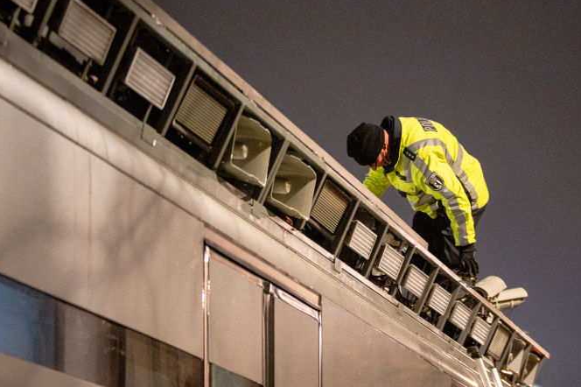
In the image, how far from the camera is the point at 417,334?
7.86 metres

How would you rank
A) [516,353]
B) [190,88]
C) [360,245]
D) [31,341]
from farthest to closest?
[516,353] > [360,245] > [190,88] > [31,341]

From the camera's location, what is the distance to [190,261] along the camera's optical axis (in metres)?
4.86

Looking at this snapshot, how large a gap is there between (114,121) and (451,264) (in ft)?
16.6

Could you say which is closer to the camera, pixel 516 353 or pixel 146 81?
pixel 146 81

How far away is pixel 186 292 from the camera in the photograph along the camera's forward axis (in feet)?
15.6

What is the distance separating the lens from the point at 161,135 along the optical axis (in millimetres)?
5197

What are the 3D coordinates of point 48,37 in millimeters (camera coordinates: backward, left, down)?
(-4527, 1130, -731)

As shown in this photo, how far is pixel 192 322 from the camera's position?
4764 millimetres

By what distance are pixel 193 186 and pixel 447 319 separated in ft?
13.5

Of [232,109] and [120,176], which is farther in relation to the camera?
[232,109]

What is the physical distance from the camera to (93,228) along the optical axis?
4203 mm

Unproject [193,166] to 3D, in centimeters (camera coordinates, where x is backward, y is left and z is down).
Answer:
(-541, 54, -15)

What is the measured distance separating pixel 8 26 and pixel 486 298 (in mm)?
6403

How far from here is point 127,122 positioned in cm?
490

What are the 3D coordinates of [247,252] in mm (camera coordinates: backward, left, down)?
(-5434, 245, 335)

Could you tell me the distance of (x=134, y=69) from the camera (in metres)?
4.99

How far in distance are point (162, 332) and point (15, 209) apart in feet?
3.47

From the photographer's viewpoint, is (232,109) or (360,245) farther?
(360,245)

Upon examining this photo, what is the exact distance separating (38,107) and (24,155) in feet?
0.97

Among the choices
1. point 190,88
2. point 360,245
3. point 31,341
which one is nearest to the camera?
point 31,341

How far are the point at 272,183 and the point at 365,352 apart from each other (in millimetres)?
1398

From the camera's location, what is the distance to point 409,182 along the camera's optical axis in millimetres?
8966
